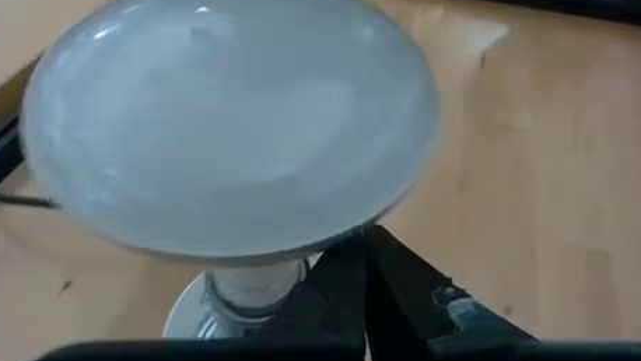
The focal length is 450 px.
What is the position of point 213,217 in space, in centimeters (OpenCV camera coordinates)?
(-2.1, 0.7, 9.0)

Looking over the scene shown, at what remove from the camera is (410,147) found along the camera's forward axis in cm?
10.0

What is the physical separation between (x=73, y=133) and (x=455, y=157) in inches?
10.21

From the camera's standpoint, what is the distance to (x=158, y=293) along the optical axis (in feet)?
0.794

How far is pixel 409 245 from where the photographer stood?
26.5 centimetres

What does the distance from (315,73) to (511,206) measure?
21.9cm

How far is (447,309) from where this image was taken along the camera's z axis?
67 mm

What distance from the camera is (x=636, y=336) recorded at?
233 millimetres

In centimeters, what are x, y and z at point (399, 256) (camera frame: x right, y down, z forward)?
(1.5, 1.5, 8.7)

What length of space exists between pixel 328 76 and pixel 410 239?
17.7 cm

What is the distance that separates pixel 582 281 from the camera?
0.828 ft

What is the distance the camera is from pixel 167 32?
0.366 ft

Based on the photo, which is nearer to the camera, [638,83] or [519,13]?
[638,83]

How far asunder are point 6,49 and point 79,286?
24.9 cm

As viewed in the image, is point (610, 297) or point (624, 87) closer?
point (610, 297)

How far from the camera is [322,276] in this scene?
3.07 inches

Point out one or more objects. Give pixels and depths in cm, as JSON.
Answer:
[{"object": "globe", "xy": [332, 232], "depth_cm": 9.0}]
